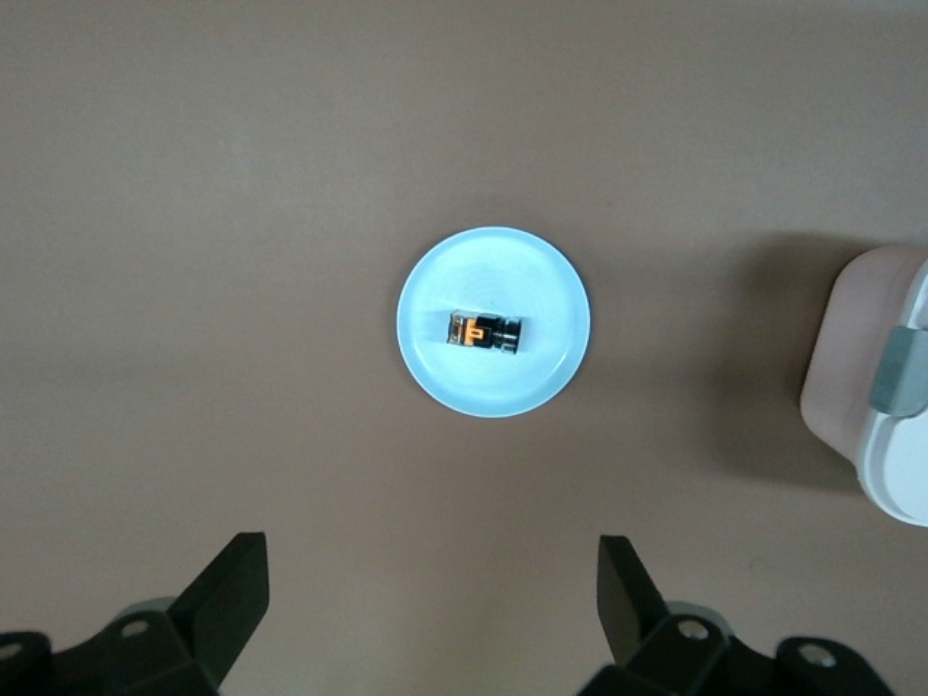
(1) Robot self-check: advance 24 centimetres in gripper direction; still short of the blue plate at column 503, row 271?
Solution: Yes
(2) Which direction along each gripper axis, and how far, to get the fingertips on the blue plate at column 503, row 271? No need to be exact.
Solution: Move the gripper 4 centimetres right, 11 centimetres up and 39 centimetres forward.
